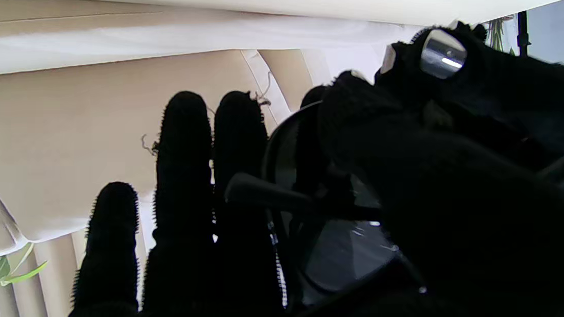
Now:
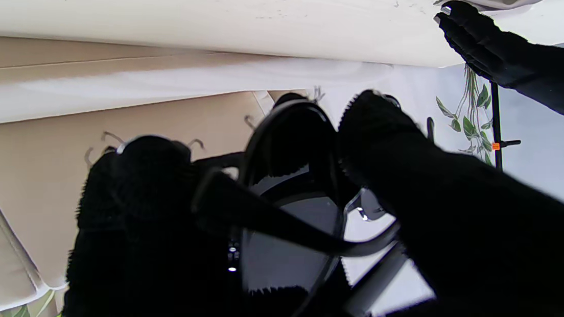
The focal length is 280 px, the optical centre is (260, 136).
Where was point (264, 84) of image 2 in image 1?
[255, 43]
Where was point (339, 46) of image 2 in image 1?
[338, 0]
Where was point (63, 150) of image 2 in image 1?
[38, 105]
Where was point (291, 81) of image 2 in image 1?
[287, 41]
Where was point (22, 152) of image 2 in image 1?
out of view
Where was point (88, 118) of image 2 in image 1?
[64, 73]
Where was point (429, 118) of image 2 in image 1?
hidden
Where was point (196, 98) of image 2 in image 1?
[180, 56]
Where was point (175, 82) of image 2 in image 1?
[156, 39]
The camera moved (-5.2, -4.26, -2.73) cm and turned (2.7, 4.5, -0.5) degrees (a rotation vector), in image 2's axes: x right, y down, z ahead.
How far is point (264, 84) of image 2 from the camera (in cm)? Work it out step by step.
In image 1: (255, 43)
Lens distortion: small
Without the rotation = (255, 43) rotated by (-2.7, -4.5, 0.5) degrees = (234, 57)
Disparity in x = 234 − 264 = -30 px
Pixels from centre = 234 − 260 = -26 px
Depth = (focal length × move right − pixels from centre × move ahead) / disparity = (280 × (-5.2) − (-26) × (-2.73)) / (-30) = (-1456 − 70.98) / (-30) = -1526.98 / (-30) = 50.9 cm
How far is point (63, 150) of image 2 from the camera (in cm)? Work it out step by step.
In image 1: (38, 105)
Lens distortion: small
Without the rotation = (38, 105) rotated by (-2.7, -4.5, 0.5) degrees = (1, 114)
Disparity in x = 1 − 63 = -62 px
Pixels from centre = 1 − 260 = -259 px
Depth = (focal length × move right − pixels from centre × move ahead) / disparity = (280 × (-5.2) − (-259) × (-2.73)) / (-62) = (-1456 − 707.07) / (-62) = -2163.07 / (-62) = 34.9 cm
